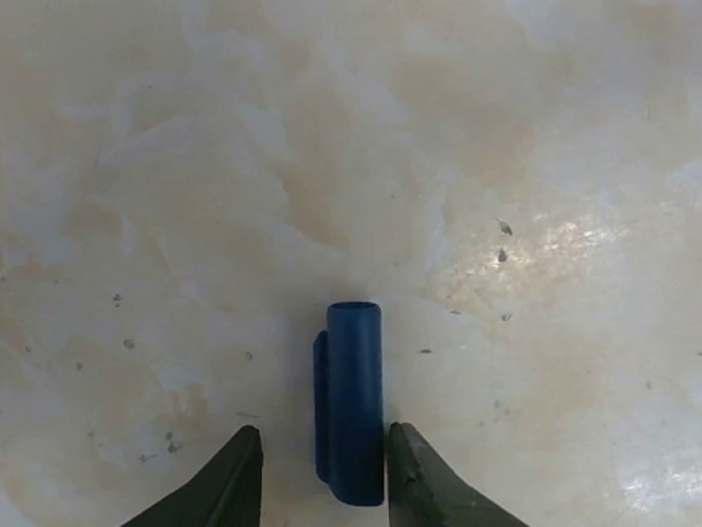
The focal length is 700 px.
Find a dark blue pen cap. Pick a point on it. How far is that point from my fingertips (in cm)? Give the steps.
Where the fingertips would meet: at (324, 442), depth: about 14.9 cm
Dark blue pen cap: at (351, 392), depth: about 14.0 cm
Ahead = object depth - fingertip depth = 14.0 - 14.9 = -0.9 cm
Right of the fingertips: about 0.5 cm
Down from the fingertips: about -1.1 cm
Straight-line distance = sqrt(ahead^2 + right^2 + down^2) = sqrt((-0.9)^2 + 0.5^2 + (-1.1)^2) = 1.5 cm
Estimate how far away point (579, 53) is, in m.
0.13
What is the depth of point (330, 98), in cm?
13.5
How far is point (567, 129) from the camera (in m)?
0.14
